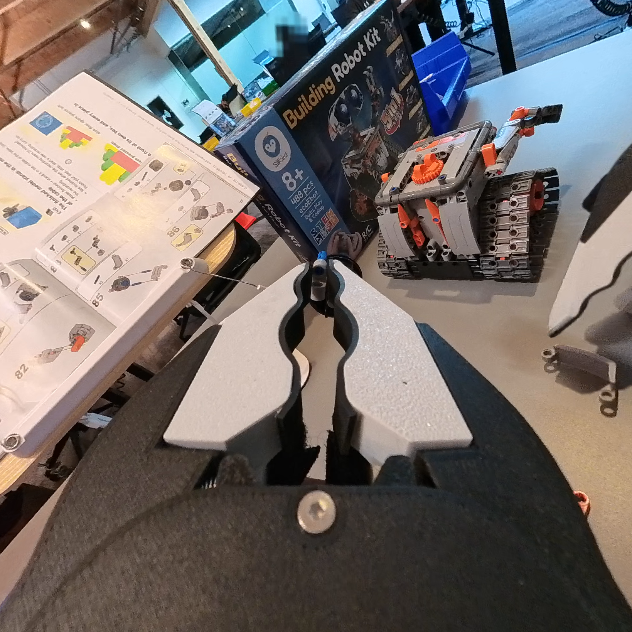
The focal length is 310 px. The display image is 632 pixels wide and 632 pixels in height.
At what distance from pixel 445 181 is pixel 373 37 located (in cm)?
28.5

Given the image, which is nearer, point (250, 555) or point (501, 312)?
point (250, 555)

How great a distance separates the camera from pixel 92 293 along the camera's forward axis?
0.293 metres

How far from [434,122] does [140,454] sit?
2.057 ft

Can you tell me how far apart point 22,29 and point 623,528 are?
7.148 metres

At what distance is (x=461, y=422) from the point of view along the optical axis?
0.224ft

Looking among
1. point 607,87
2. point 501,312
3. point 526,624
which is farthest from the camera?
point 607,87

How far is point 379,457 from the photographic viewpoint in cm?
7.1

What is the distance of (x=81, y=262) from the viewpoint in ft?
0.984

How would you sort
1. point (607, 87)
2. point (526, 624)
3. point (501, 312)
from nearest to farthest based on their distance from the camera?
point (526, 624) < point (501, 312) < point (607, 87)

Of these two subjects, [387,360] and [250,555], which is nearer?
[250,555]

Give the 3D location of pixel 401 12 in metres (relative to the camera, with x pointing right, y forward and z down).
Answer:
(0.628, 2.123, -2.235)

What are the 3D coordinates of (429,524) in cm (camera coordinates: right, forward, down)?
(1.7, 5.0, 3.2)

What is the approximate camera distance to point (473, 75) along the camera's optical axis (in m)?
2.467

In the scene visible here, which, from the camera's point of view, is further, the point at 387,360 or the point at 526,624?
the point at 387,360

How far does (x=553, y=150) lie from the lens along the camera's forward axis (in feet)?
1.183

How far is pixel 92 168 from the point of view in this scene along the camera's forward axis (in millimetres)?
335

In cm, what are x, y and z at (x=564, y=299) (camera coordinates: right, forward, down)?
(15.0, 18.6, -1.2)

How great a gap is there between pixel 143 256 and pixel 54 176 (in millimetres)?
148

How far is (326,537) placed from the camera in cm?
4.9

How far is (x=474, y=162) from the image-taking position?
0.247m

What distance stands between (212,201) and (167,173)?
6.2cm

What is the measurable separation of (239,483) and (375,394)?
0.034 m
